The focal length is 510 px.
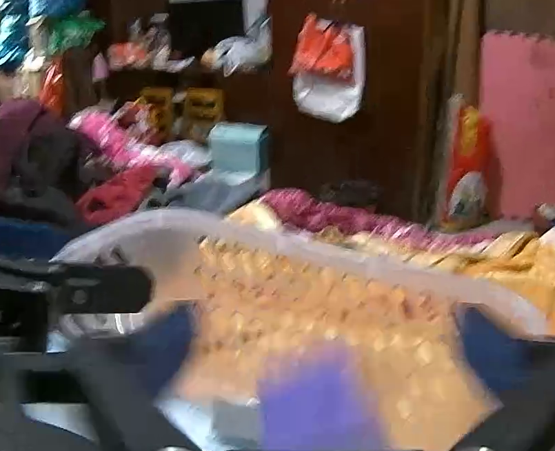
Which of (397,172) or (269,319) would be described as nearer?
(269,319)

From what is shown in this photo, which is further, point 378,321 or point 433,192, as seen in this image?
point 433,192

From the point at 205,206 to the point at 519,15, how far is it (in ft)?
6.20

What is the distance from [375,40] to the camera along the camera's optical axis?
216.6cm

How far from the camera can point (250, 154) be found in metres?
2.51

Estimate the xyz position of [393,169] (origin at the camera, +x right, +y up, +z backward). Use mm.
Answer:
(531, 257, -2320)

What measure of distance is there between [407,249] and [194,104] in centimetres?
193.2

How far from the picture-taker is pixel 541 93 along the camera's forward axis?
2211mm

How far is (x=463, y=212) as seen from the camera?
237.0 cm

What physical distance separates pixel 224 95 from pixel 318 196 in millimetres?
734

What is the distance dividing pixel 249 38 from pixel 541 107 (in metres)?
1.58

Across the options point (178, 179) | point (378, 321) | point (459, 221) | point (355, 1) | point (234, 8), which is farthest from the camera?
point (234, 8)

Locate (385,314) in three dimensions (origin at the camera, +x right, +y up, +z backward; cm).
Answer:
(6.8, -5.7, -31.8)

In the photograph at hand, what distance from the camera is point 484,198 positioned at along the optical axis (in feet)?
7.86

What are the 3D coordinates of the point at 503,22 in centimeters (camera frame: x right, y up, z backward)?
(112.7, 101.6, -226.7)

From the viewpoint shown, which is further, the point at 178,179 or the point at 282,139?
the point at 282,139

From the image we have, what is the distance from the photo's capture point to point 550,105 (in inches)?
86.92

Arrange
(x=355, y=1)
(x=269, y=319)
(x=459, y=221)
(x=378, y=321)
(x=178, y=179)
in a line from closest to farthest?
(x=378, y=321) → (x=269, y=319) → (x=178, y=179) → (x=355, y=1) → (x=459, y=221)

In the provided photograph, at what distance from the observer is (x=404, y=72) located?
2149mm

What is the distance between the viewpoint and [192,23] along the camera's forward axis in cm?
287.7

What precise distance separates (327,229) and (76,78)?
7.460 feet

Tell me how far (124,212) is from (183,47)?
2164mm

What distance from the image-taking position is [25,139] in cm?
116.4
